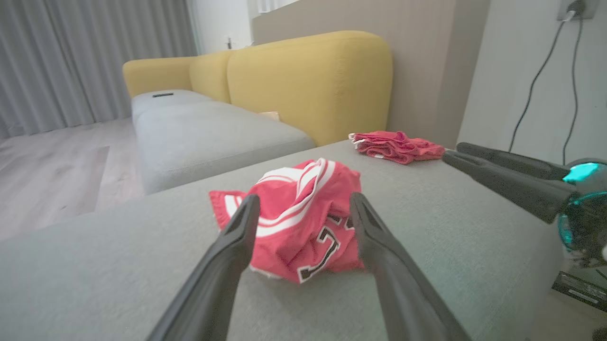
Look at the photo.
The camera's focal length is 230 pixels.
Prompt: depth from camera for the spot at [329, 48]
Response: 76.6 cm

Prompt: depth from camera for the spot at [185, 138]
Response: 77.2 cm

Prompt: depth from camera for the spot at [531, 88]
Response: 73.1 cm

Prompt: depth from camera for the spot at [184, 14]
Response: 303.6 cm

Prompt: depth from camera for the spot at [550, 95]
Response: 71.9 cm

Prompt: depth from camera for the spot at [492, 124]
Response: 90.5 cm

